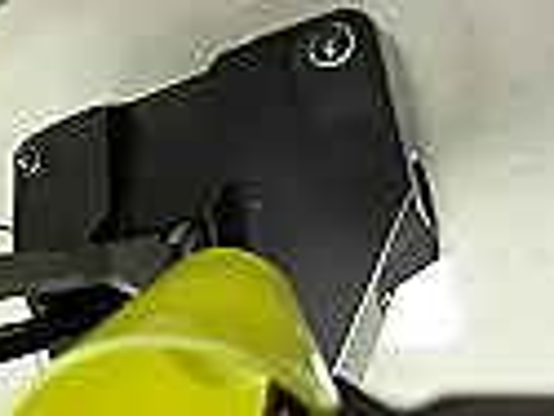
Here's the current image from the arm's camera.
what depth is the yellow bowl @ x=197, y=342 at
~9.2 cm
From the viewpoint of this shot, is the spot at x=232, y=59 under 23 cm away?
nope
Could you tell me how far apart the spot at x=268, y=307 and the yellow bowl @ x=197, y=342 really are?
~4.4 cm
